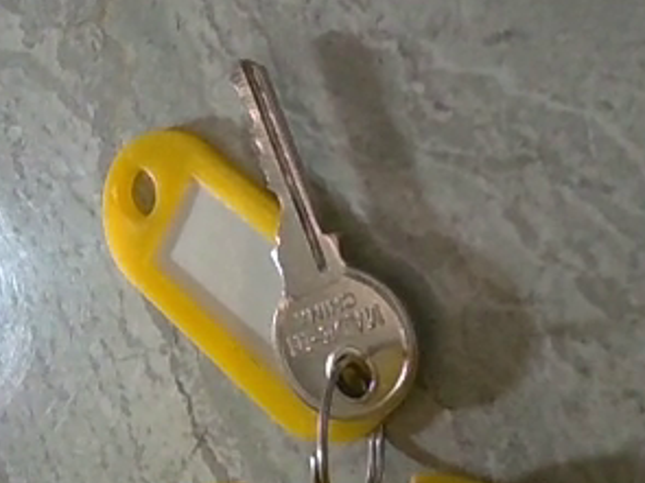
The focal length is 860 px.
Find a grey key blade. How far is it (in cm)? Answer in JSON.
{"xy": [307, 252], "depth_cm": 9.6}
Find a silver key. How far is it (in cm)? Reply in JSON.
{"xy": [342, 326], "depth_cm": 9.5}
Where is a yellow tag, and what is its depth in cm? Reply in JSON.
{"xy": [191, 224], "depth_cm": 10.9}
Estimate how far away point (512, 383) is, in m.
0.088
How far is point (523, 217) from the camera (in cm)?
8.5
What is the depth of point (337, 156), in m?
0.097
